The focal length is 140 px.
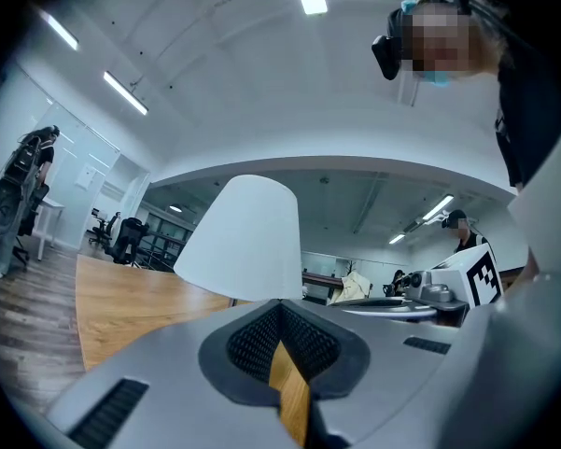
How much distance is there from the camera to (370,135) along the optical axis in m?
1.294

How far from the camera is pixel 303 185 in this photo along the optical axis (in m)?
3.562

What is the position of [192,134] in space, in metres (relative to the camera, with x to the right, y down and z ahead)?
(-2.097, -2.154, 2.760)

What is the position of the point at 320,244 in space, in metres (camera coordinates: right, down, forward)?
(1.581, 0.772, 5.388)

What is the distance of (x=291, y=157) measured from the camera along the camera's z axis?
1.471m

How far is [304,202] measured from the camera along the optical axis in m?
4.203

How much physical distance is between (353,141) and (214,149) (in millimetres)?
2121

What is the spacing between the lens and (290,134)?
1.663 meters

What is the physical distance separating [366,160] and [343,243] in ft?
15.063

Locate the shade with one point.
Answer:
[243, 238]

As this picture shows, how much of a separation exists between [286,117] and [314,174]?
5.018 ft

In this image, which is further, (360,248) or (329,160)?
(360,248)

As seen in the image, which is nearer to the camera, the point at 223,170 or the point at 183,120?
the point at 223,170

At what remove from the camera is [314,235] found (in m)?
5.537

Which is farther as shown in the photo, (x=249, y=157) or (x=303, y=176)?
(x=303, y=176)

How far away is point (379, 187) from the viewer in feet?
10.258

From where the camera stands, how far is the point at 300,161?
1476 mm

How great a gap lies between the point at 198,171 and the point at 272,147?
4.274 ft
